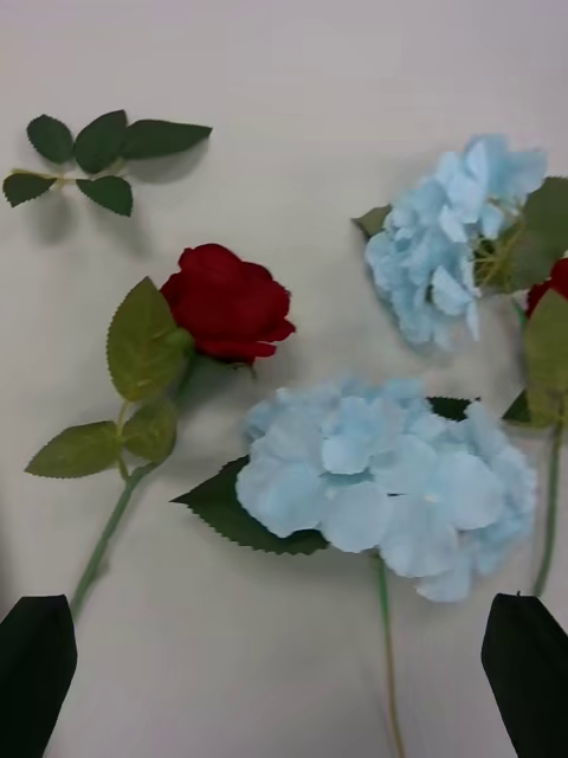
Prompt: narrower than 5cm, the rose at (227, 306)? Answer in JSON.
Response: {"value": false}

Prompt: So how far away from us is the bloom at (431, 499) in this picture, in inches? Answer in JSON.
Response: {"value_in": 8.8}

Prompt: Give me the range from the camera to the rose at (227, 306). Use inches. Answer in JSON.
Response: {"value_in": 9.6}

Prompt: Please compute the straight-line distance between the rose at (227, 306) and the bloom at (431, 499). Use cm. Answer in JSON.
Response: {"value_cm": 14.1}

